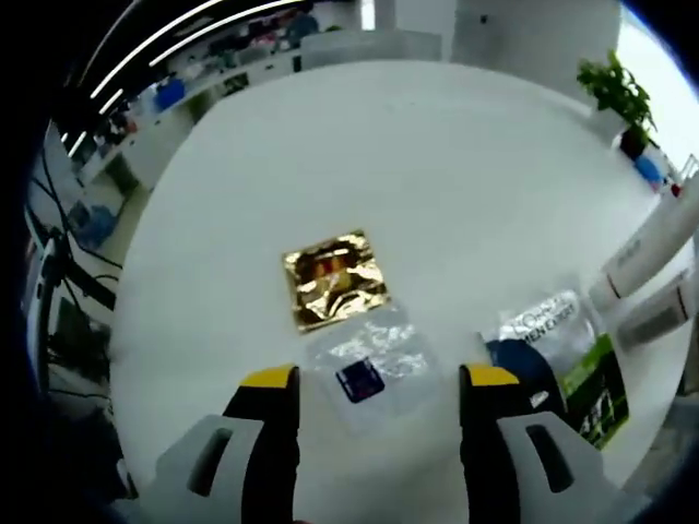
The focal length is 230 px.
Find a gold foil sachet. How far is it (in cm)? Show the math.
Location: (335, 278)
Opposite edges: (290, 295), (377, 266)
Size in pixels = √((377 - 290)² + (295 - 266)²) = 92 px
Physical size ≈ 6.3 cm
Distance = focal length · physical size / size in pixels = 230 · 6.3 / 92 = 15.8 cm
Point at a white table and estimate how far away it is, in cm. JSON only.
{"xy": [437, 175], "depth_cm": 20.9}
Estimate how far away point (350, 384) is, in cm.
12.1
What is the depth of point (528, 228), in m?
0.173
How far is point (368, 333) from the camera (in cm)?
13.7
